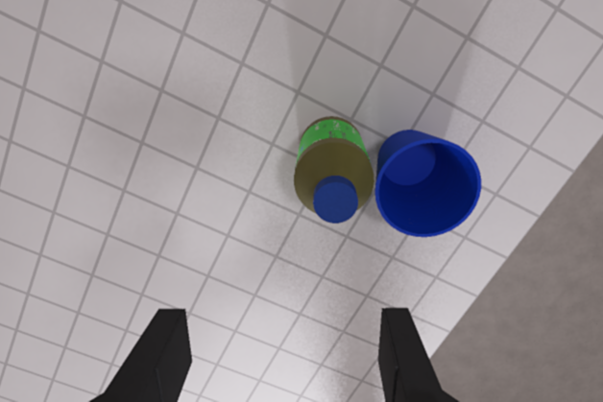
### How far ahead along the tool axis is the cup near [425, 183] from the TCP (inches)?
10.0 inches

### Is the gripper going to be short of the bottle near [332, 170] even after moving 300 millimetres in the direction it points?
nope

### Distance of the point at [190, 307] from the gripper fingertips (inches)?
14.3 inches

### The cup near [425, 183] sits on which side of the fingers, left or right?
right

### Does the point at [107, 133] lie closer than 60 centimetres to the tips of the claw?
yep

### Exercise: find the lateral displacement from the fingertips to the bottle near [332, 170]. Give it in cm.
2.1 centimetres to the right

